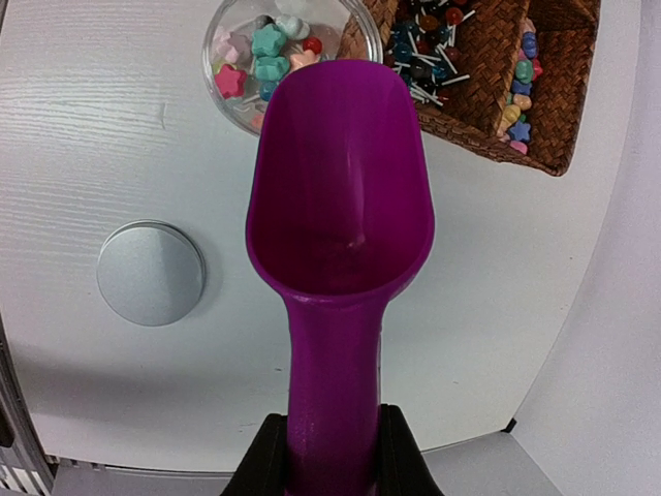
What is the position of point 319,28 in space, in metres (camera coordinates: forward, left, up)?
(0.220, 0.003, 0.157)

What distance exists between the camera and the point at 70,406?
0.275 metres

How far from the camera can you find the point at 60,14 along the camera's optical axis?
0.541 feet

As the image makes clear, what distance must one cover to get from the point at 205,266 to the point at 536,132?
0.311 m

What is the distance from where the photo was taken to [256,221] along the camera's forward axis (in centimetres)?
11.2

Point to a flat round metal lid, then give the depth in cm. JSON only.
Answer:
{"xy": [151, 273], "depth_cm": 25.3}

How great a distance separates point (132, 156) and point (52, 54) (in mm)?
104

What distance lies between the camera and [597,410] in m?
0.386

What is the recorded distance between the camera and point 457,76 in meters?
0.246

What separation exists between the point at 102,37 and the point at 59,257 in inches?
6.67

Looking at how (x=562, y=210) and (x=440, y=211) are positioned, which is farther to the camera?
(x=562, y=210)

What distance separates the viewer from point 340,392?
0.255ft

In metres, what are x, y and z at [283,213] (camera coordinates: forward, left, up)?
(0.124, 0.014, 0.012)

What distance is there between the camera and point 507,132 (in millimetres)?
277

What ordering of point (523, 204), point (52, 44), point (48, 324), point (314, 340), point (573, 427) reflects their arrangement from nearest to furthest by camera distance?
point (314, 340)
point (52, 44)
point (48, 324)
point (523, 204)
point (573, 427)

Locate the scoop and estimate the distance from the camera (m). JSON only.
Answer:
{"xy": [341, 196], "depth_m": 0.135}

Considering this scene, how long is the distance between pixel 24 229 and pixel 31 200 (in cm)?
2.6

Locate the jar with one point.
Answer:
(222, 62)

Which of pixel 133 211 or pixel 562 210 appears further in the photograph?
pixel 562 210

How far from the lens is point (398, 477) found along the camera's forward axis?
0.202ft
